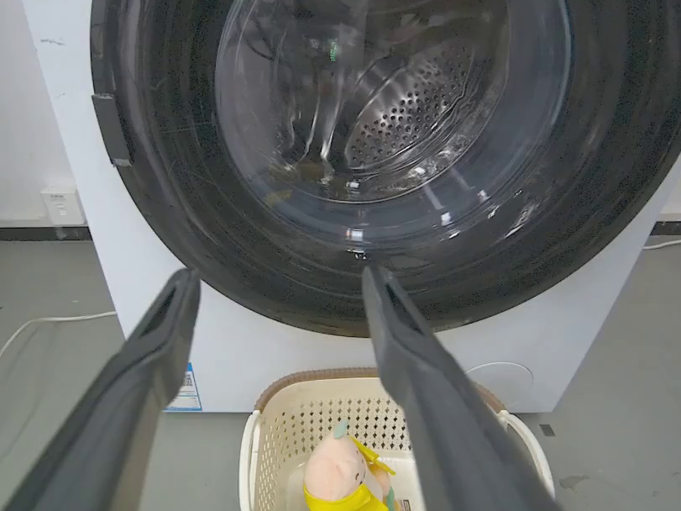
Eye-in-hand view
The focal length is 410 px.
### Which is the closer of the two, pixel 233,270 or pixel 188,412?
pixel 233,270

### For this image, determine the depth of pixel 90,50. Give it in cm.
29.2

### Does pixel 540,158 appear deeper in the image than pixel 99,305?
No.

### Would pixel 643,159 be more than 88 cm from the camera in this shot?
No.

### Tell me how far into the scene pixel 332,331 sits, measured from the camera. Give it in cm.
46.0

